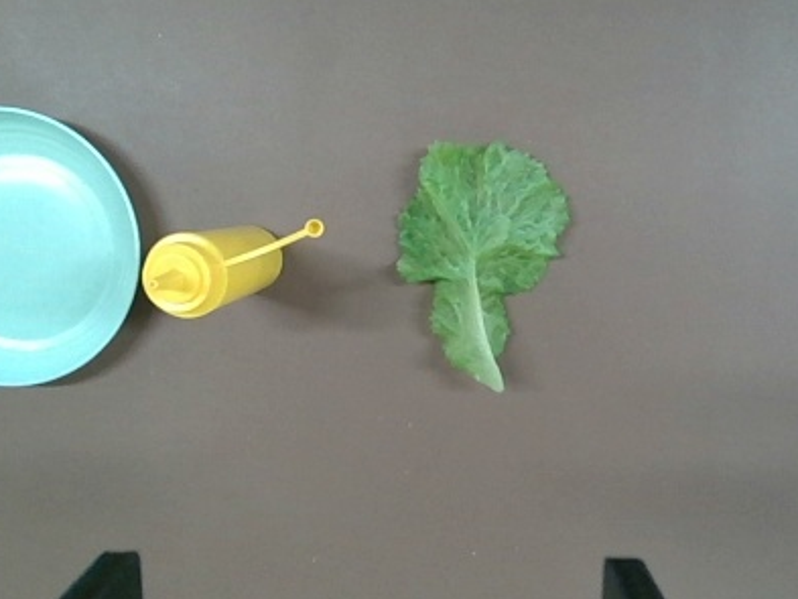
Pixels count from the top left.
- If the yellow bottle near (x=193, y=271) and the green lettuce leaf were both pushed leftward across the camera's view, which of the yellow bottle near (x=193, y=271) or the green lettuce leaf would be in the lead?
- The yellow bottle.
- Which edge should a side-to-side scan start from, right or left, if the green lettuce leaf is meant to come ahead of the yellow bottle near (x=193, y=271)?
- Right.
